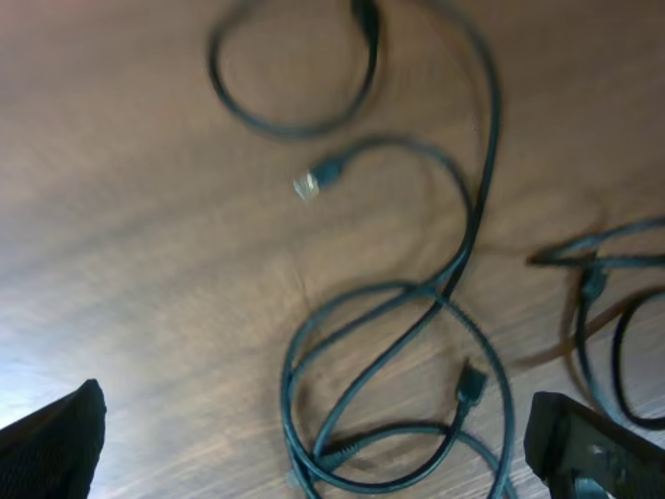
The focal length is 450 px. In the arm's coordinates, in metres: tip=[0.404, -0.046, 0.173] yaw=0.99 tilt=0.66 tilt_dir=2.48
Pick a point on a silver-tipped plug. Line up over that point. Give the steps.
Silver-tipped plug: pixel (306, 186)
Where the gripper would land: (305, 374)
Offset right in the picture ≈ -0.001 m
Offset up in the picture ≈ 0.123 m
Picture right, in the arm's axes = (cos(yaw), sin(yaw)) = (cos(0.99), sin(0.99)) = (0.549, 0.836)
Picture up, in the arm's axes = (-sin(yaw), cos(yaw)) = (-0.836, 0.549)
Move = offset right × picture right + offset up × picture up = -0.001 × (0.549, 0.836) + 0.123 × (-0.836, 0.549) = (-0.103, 0.067) m
Target = tip + move = (0.404, -0.046) + (-0.103, 0.067) = (0.301, 0.021) m
Length of the move = √((-0.103)² + 0.067²) = 0.123 m
Already lined up (within 0.02 m)? 0.123 ≥ 0.02, so no
